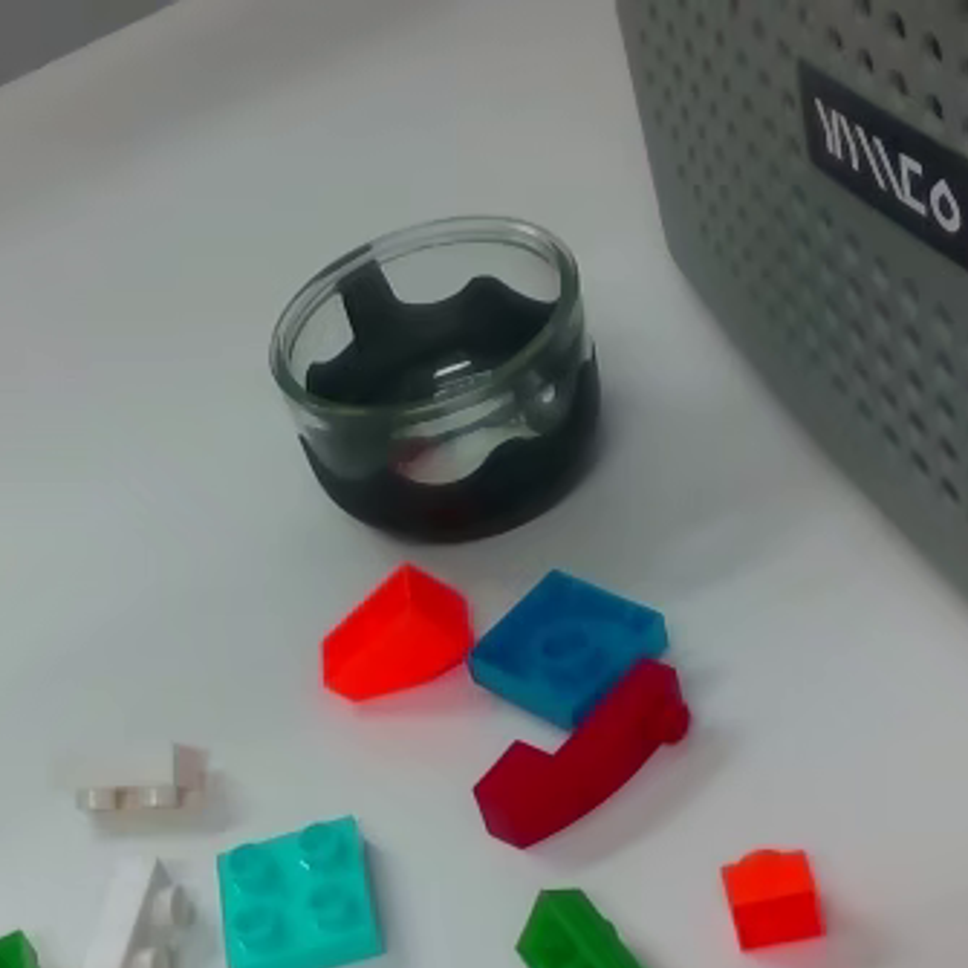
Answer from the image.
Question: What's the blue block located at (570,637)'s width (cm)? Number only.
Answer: 3.4

